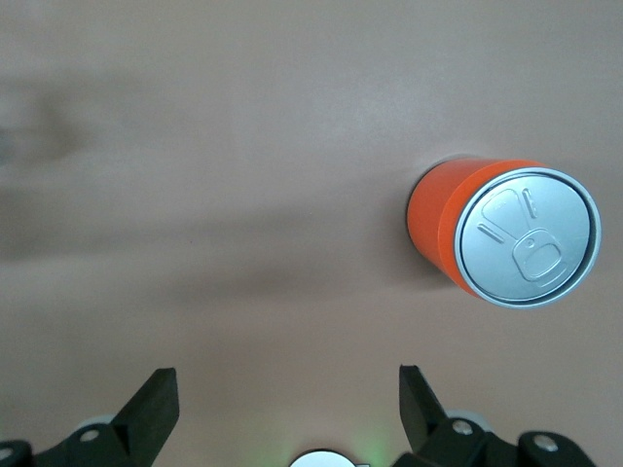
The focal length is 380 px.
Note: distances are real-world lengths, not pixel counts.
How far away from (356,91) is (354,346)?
0.432 metres

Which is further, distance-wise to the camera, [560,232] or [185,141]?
[185,141]

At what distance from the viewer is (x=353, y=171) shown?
0.608 metres

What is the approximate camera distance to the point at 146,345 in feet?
2.226

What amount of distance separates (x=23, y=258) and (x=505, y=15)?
875mm

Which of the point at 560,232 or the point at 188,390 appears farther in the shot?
the point at 188,390

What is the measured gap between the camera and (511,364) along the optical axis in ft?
2.211

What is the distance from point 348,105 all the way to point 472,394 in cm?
55.9

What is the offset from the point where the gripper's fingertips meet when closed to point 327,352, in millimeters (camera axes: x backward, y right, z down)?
(-512, 35, 152)

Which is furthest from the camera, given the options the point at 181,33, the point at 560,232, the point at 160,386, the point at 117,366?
the point at 117,366

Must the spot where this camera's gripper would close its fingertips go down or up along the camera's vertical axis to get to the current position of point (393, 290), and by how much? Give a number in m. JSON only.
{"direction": "down", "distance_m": 0.036}

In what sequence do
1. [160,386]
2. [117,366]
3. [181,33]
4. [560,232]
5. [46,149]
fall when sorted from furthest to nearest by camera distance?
[117,366], [46,149], [181,33], [560,232], [160,386]

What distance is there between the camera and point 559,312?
2.138ft

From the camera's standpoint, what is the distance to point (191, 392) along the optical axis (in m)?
0.697

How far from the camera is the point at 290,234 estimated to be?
0.632 m

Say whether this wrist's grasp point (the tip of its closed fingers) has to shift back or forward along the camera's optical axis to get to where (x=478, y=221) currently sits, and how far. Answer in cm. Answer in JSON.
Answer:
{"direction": "forward", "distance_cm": 25.8}

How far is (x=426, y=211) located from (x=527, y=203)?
0.130m

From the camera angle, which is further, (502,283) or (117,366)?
(117,366)

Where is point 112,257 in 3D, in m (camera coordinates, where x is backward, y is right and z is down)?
(-0.645, -0.347, 0.038)

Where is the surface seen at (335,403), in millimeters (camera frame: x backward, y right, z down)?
(-697, 40, 313)

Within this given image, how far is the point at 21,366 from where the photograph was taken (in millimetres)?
691

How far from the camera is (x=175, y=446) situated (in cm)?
72.2

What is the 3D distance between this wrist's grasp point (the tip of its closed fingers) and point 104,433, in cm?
7.5

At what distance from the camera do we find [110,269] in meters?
0.650

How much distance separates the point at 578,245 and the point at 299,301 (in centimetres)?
41.4

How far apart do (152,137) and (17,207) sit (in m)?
0.266

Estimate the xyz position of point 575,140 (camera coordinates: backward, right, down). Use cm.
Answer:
(-59.1, 41.5, -15.0)
